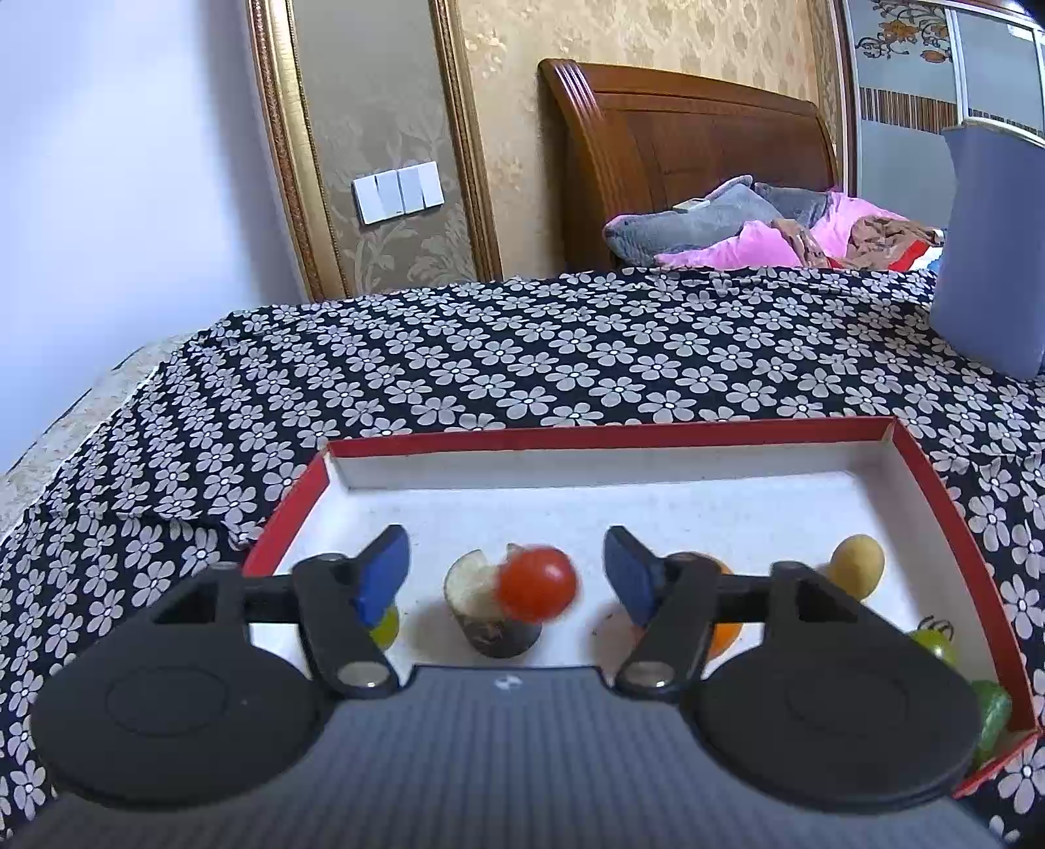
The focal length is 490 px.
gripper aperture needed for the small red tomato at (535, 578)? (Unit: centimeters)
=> 2.4cm
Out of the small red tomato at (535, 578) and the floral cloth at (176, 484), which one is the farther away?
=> the floral cloth
